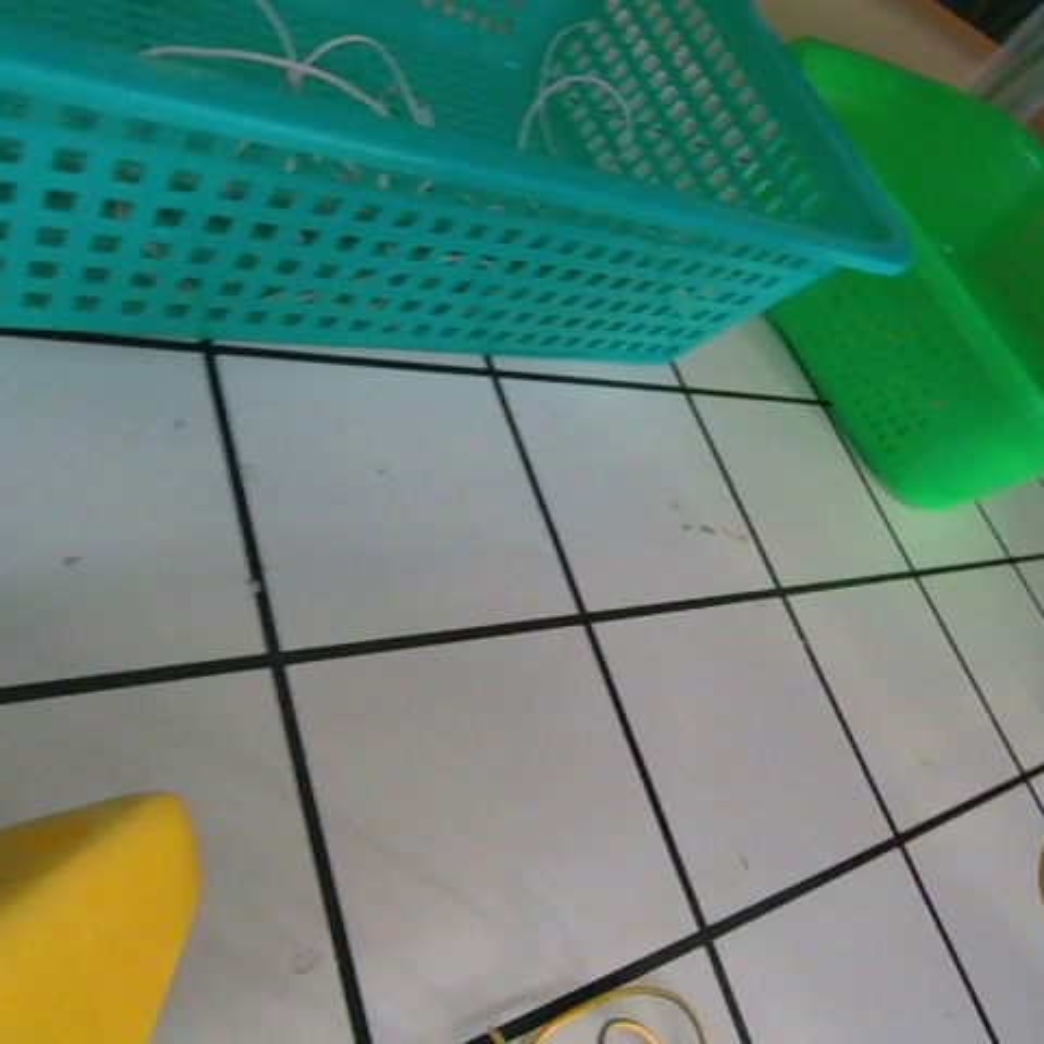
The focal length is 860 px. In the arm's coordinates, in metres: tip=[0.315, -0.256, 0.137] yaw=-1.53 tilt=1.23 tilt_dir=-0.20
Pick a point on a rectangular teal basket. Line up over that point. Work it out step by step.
Rectangular teal basket: pixel (349, 240)
Where the gripper would land: (272, 1021)
Gap right in the picture ~ -0.040 m (measured parallel to the ground, though from here the point appears right of the landing spot)
Gap up in the picture ~ 0.167 m
Picture right, in the arm's axes = (cos(yaw), sin(yaw)) = (cos(-1.53), sin(-1.53)) = (0.041, -0.999)
Picture up, in the arm's axes = (-sin(yaw), cos(yaw)) = (0.999, 0.041)
Move = gap right * picture right + gap up * picture up = -0.040 * (0.041, -0.999) + 0.167 * (0.999, 0.041) = (0.165, 0.047) m
Target = tip + move = (0.315, -0.256) + (0.165, 0.047) = (0.480, -0.209) m
Length of the move = sqrt(0.165**2 + 0.047**2) = 0.172 m
Lined up before the move (within 0.02 m)? 0.172 >= 0.02, so no
